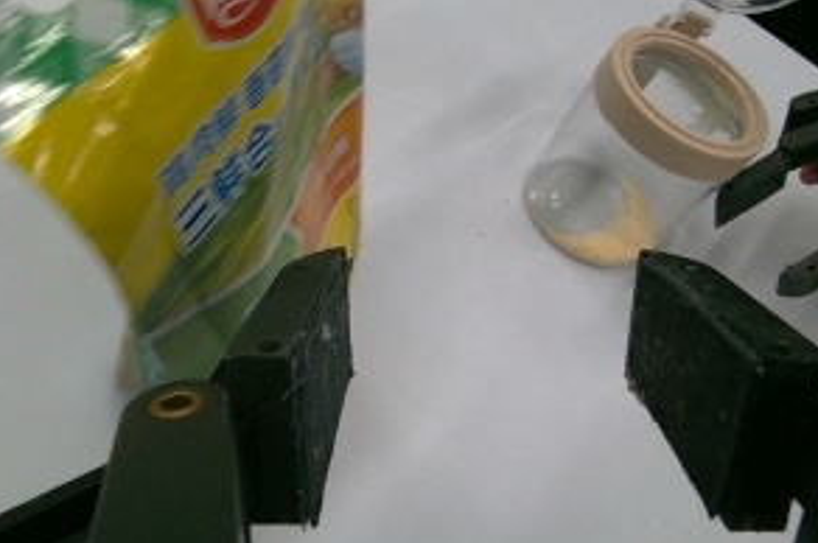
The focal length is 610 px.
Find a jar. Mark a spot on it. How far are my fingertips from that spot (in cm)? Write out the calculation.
Where the fingertips would meet: at (485, 299), depth ~ 11.2 cm
Jar: at (659, 132), depth ~ 24.8 cm
Ahead = object depth - fingertip depth = 24.8 - 11.2 = 13.6 cm
Right of the fingertips ~ 8.3 cm
Down from the fingertips ~ -6.6 cm
Distance = sqrt(ahead**2 + right**2 + down**2) = sqrt(13.6**2 + 8.3**2 + (-6.6)**2) = 17.2 cm
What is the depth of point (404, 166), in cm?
31.9
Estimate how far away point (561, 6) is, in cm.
44.0
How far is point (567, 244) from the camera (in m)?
0.317
